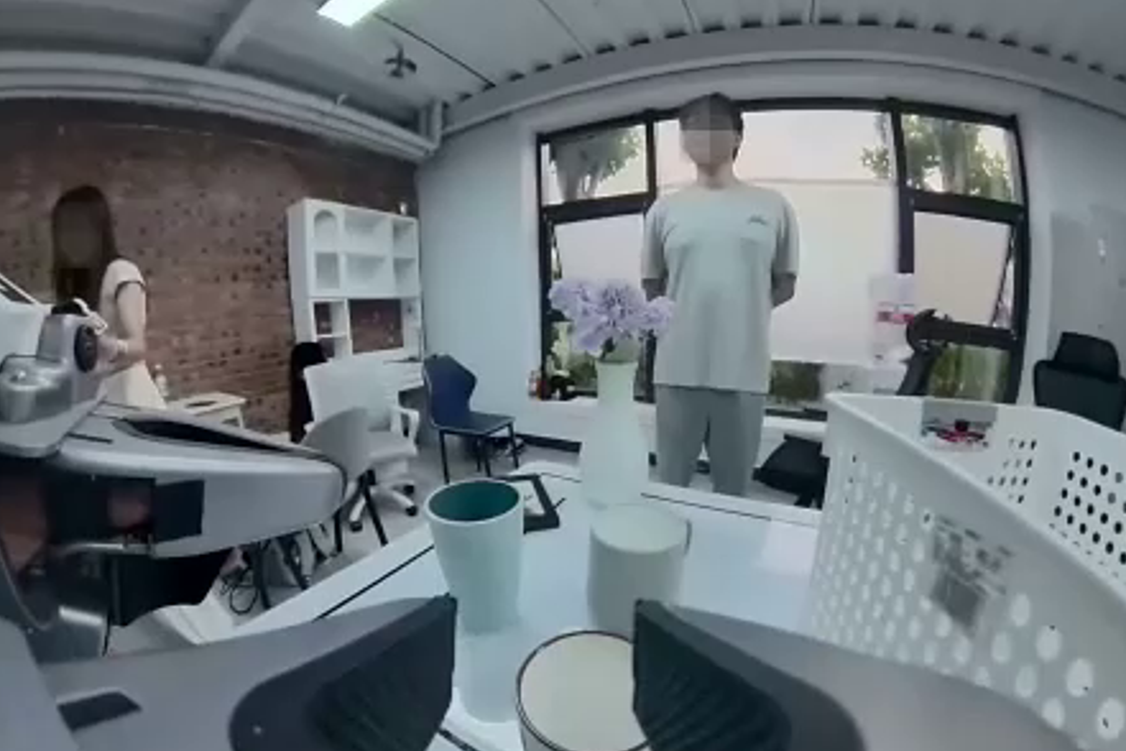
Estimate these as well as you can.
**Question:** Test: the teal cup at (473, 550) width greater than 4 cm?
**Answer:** Yes.

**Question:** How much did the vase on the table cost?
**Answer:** I can't tell what the vase cost from a photo.

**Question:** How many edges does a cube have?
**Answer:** Twelve edges

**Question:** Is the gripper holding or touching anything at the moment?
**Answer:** Its jaws are on either side of a pale, dark-rimmed cup, but I can't tell whether they're actually touching it.

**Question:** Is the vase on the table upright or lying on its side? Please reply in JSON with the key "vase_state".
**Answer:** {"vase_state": "upright"}

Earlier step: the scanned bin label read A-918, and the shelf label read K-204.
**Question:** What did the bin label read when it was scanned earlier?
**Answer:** A-918

